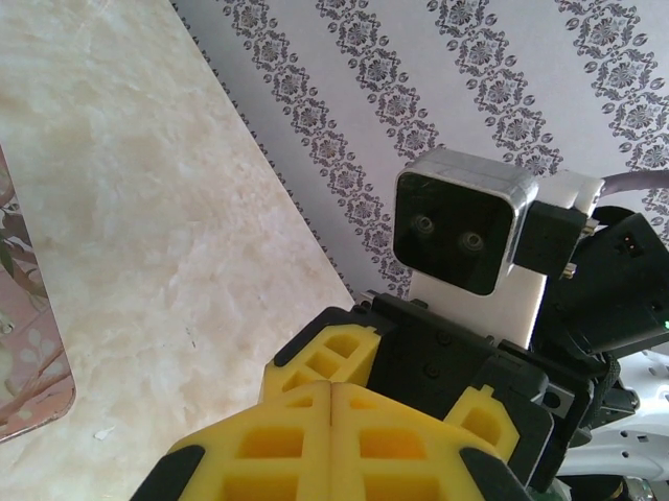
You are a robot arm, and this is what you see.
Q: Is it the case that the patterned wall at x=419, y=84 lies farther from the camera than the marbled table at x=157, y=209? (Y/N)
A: Y
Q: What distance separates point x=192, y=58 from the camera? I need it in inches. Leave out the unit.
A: 23.4
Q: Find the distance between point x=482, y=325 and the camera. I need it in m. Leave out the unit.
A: 0.168
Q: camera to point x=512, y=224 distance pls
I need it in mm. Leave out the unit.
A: 128
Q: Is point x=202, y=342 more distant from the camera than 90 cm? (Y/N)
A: N
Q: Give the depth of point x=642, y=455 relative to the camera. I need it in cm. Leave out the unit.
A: 36.7
